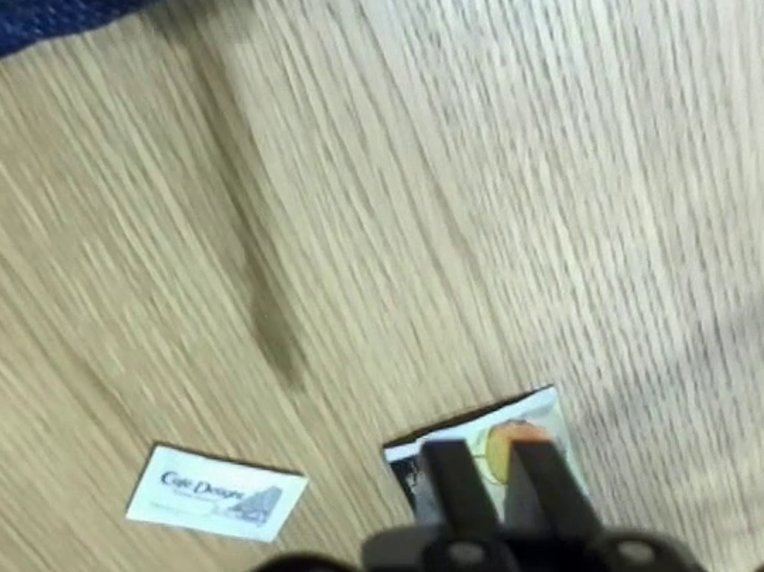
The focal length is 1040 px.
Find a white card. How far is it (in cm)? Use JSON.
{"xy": [205, 495], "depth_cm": 37.9}
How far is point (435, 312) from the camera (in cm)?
34.0
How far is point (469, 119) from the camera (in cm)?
29.9
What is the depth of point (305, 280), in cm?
32.8
